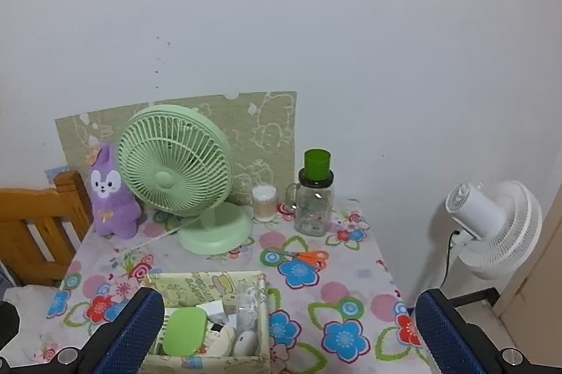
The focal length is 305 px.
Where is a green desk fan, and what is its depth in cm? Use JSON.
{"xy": [177, 176], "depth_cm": 46.4}
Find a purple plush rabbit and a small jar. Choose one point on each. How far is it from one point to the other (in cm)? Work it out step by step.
Purple plush rabbit: at (110, 194), depth ≈ 60.9 cm
Small jar: at (264, 202), depth ≈ 68.8 cm
Difference across the image ≈ 35.1 cm
Depth difference = 68.8 - 60.9 = 7.9 cm
Distance = sqrt(difference across the image^2 + depth difference^2) = sqrt(35.1^2 + 7.9^2) = 36.0 cm
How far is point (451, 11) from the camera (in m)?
0.540
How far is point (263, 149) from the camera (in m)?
0.705
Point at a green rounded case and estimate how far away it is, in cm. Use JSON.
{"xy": [184, 331], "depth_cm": 42.2}
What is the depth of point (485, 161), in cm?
80.1
